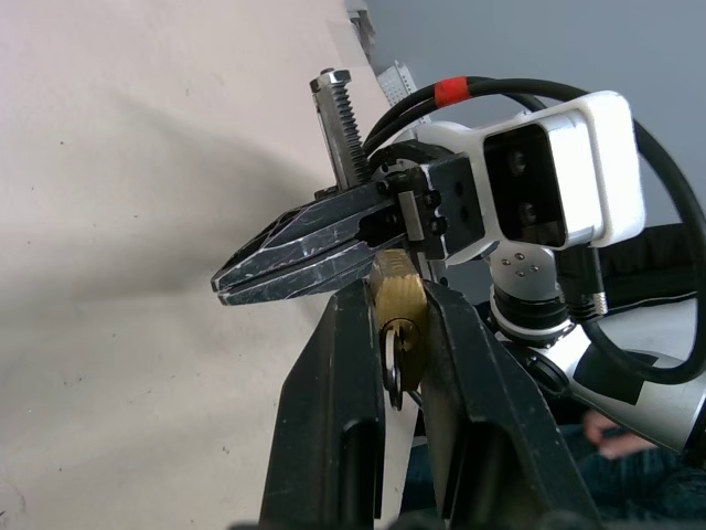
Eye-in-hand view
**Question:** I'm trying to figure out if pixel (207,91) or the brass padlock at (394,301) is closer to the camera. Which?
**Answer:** Between pixel (207,91) and the brass padlock at (394,301), the one that comes first in depth is the brass padlock at (394,301).

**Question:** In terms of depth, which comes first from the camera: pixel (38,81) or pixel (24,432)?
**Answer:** Depth-wise, of pixel (38,81) and pixel (24,432), the nearer is pixel (24,432).

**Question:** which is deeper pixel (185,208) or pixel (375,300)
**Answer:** Given pixel (185,208) and pixel (375,300), the farther one from the lens is pixel (185,208).

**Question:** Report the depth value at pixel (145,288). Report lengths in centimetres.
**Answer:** The camera sees pixel (145,288) at a depth of 17.9cm.

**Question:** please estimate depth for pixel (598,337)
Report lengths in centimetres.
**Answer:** In this image, the depth of pixel (598,337) is roughly 18.8cm.

